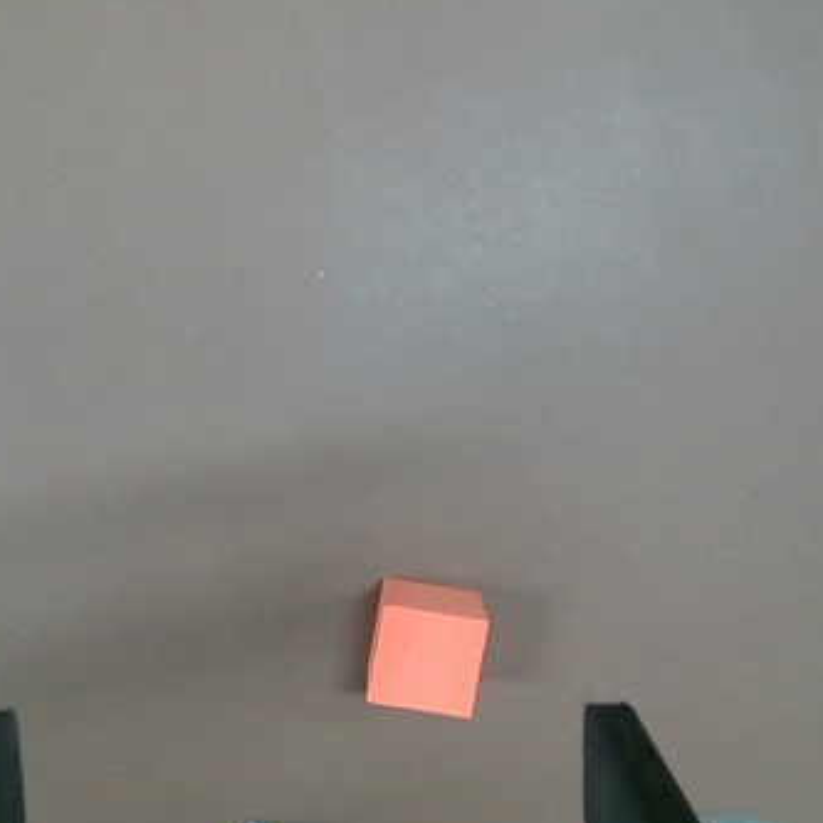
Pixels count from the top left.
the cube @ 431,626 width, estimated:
63 millimetres
